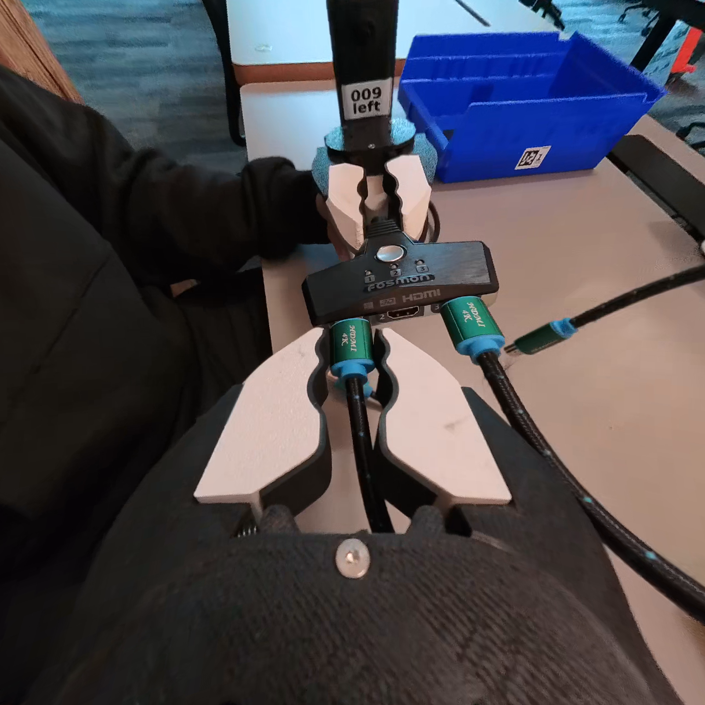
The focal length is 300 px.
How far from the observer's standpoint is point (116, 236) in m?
0.317

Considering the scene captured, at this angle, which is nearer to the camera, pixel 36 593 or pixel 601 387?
pixel 36 593

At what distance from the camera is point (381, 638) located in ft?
0.136

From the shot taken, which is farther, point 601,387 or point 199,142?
point 199,142

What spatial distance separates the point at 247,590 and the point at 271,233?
13.23 inches

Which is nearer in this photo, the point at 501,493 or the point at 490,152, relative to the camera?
the point at 501,493

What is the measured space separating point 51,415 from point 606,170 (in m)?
0.744

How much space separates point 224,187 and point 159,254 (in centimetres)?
11.1

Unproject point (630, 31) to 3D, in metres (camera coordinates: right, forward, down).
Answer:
(2.730, 2.907, -3.152)

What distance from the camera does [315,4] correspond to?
0.724m

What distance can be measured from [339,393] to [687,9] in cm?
233.8

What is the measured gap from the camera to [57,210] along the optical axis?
0.231m

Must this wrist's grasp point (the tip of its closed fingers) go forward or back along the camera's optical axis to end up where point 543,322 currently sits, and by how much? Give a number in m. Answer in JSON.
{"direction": "forward", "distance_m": 0.185}

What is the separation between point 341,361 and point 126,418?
0.647ft

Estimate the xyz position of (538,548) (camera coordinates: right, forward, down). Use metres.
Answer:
(0.035, 0.055, 0.036)

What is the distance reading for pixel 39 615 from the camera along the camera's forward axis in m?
0.205

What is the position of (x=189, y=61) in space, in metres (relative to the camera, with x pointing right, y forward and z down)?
(-1.231, 2.231, -2.197)

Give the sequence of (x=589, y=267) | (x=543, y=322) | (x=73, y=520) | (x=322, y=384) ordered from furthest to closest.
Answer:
1. (x=589, y=267)
2. (x=543, y=322)
3. (x=73, y=520)
4. (x=322, y=384)

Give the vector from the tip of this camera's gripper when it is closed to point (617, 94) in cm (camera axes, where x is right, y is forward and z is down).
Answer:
(38.6, 28.7, -36.8)

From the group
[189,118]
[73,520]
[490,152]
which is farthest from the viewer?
[189,118]

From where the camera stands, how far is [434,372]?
10.0 centimetres

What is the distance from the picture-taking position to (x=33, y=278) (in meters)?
0.201

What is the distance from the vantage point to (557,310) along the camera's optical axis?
0.338m

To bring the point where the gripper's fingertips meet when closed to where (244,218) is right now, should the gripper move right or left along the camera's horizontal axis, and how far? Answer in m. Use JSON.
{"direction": "left", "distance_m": 0.118}

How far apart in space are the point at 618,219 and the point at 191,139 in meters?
2.167

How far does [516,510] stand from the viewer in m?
0.061

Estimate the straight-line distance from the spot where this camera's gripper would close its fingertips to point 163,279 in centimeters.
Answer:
34.1
